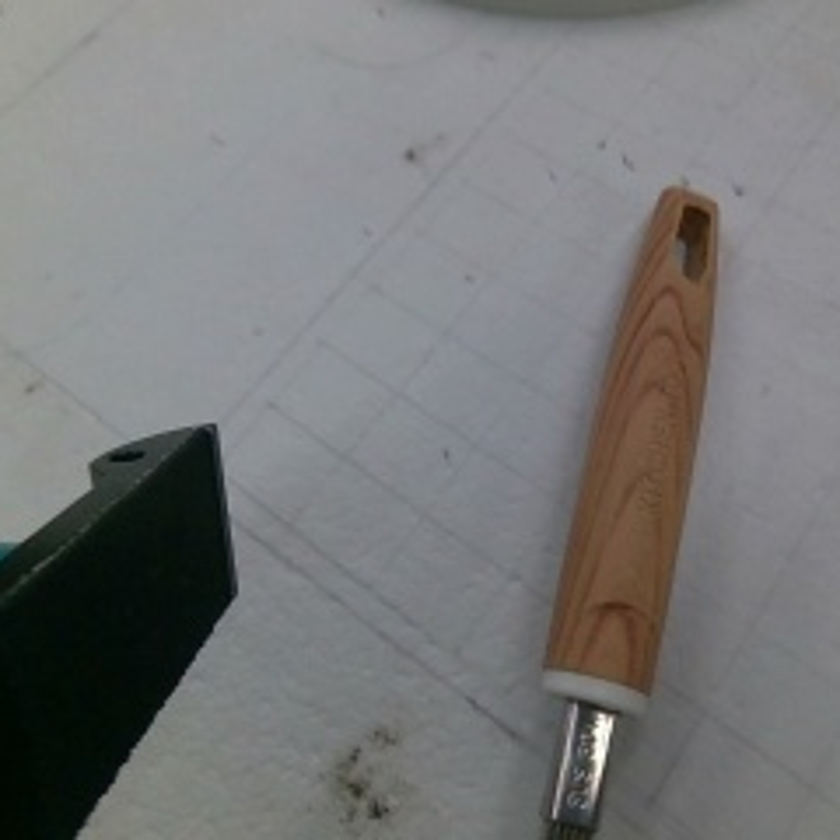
Width across the handle @ (645,435), please. Measure in m. No need to be exact. Number only. 0.02
